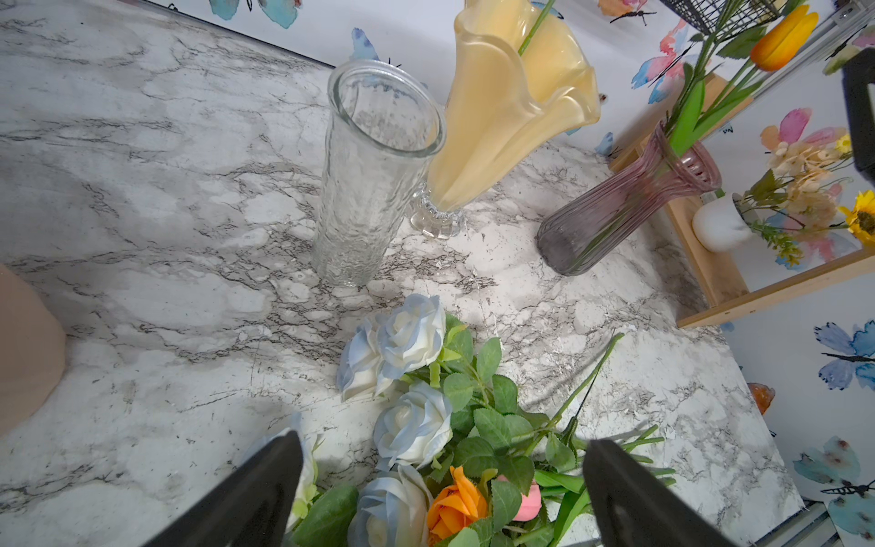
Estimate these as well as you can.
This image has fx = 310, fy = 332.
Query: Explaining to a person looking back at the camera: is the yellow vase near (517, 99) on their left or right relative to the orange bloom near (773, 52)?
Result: right
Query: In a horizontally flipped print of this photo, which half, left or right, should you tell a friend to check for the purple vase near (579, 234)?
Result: left
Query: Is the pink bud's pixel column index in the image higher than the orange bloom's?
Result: no
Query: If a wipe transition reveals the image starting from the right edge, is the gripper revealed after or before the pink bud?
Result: after
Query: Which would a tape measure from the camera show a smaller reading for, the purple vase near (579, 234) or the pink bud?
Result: the pink bud
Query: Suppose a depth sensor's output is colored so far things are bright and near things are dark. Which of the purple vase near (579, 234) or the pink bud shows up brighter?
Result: the purple vase
